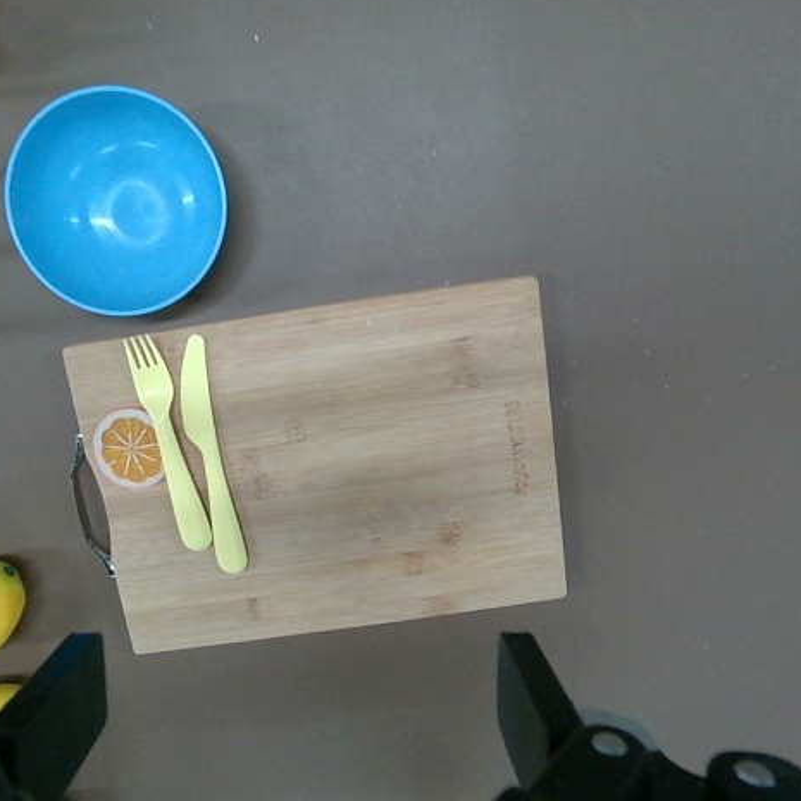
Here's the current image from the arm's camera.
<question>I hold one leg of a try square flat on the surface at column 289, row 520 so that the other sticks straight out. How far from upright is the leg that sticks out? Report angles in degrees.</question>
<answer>1</answer>
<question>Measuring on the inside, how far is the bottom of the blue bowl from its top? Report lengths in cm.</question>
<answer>4.0</answer>
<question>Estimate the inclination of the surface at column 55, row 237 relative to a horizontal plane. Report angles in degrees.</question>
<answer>50</answer>
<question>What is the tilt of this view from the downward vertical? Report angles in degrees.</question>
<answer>12</answer>
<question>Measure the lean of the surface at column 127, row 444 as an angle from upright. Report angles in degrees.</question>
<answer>87</answer>
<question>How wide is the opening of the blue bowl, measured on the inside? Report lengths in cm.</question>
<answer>12.6</answer>
